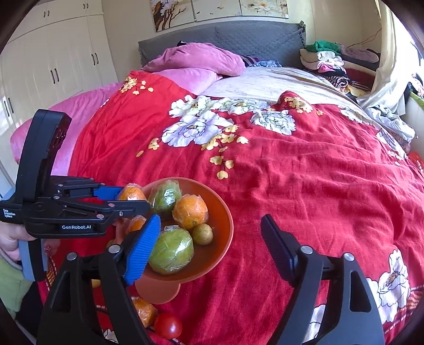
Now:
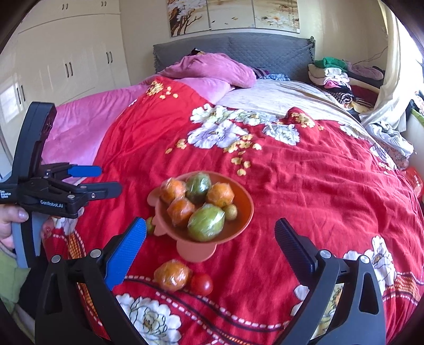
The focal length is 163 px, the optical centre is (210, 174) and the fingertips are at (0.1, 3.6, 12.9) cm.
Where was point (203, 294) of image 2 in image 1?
[169, 337]
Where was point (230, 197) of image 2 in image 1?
[201, 215]
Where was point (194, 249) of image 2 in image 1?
[154, 287]
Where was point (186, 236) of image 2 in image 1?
[147, 267]
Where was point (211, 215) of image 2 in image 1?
[173, 243]
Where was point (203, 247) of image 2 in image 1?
[165, 286]
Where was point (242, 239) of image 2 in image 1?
[218, 273]
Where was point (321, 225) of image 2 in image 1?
[327, 245]
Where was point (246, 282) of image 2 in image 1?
[221, 329]
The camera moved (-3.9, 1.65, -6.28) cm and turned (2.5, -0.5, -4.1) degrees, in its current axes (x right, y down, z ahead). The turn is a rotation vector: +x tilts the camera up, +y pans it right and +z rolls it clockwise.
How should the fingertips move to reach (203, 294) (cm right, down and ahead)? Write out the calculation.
Same point in image 1: (169, 337)
Lens distortion: too large to triangulate
Depth: about 14.3 cm
Right of the camera: about -0.7 cm
Down from the camera: about 13.1 cm
Offset = (right, down, depth) - fingertips = (-0.7, 13.1, 14.3) - (0.1, 3.6, 12.9) = (-0.8, 9.5, 1.4) cm
Between the fingers? no
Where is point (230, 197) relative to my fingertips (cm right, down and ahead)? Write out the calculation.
Same point in image 1: (201, 215)
Lens distortion: small
With the camera's turn undone = (201, 215) rotated by (-2.5, 0.5, 4.1) degrees = (199, 222)
Disparity in x = 199 - 230 = -31 px
Pixels from centre = 199 - 210 = -11 px
Depth = (focal length * move right - pixels from centre * move ahead) / disparity = (163 * (-3.9) - (-11) * (-6.28)) / (-31) = (-635.7 - 69.08) / (-31) = -704.78 / (-31) = 22.7 cm
Right of the camera: about 2.9 cm
Down from the camera: about 3.3 cm
Offset = (right, down, depth) - fingertips = (2.9, 3.3, 22.7) - (0.1, 3.6, 12.9) = (2.8, -0.3, 9.8) cm
Between the fingers? no
